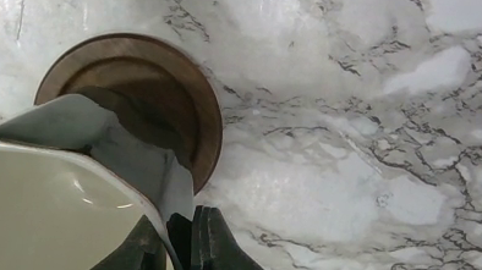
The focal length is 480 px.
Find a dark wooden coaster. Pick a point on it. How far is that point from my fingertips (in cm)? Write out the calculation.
Where the fingertips would meet: pixel (182, 214), depth ≈ 14.9 cm
Dark wooden coaster: pixel (135, 66), depth ≈ 21.7 cm
Ahead = object depth − fingertip depth = 21.7 − 14.9 = 6.8 cm
Right of the fingertips ≈ -2.4 cm
Down from the fingertips ≈ -5.8 cm
Straight-line distance = √(ahead² + right² + down²) = √(6.8² + (-2.4)² + (-5.8)²) = 9.3 cm
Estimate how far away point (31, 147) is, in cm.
11.2
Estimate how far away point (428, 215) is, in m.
0.24
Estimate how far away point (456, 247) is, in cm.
24.4
